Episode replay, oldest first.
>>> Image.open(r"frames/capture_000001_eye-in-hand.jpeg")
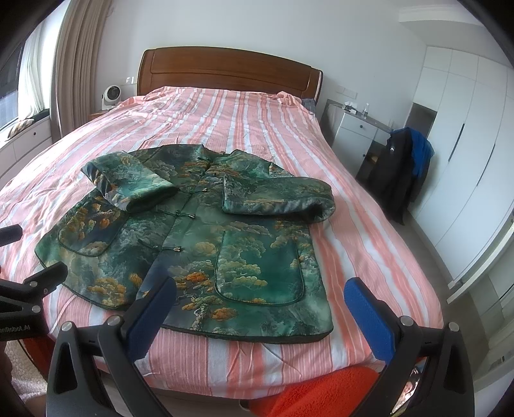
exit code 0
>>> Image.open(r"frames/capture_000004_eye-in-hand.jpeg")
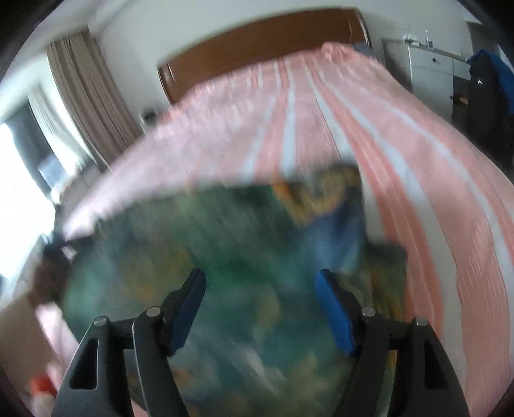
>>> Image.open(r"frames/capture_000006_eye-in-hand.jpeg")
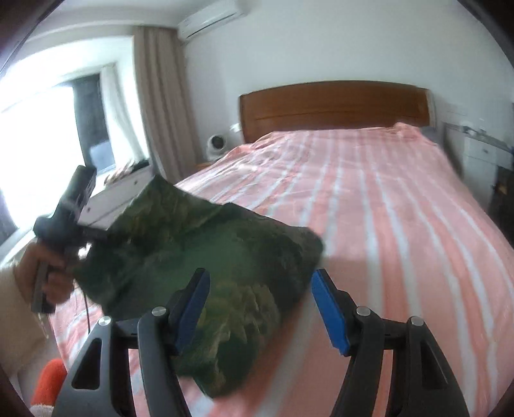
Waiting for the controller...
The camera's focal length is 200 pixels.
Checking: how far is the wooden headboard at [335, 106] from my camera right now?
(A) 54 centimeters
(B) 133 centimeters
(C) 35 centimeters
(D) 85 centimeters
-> (B) 133 centimeters
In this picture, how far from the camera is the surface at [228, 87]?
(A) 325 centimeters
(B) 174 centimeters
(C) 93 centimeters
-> (B) 174 centimeters
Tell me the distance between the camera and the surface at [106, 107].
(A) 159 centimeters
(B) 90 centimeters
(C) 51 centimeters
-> (A) 159 centimeters
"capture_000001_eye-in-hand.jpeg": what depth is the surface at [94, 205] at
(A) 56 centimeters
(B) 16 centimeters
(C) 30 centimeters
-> (C) 30 centimeters
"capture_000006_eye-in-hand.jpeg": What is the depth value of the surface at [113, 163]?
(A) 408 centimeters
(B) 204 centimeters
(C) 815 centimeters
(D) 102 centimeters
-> (B) 204 centimeters
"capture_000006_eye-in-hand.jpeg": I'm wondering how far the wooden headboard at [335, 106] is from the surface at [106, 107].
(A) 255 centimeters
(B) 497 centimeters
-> (A) 255 centimeters
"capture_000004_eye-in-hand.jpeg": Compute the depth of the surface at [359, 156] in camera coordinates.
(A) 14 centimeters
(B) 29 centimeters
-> (B) 29 centimeters
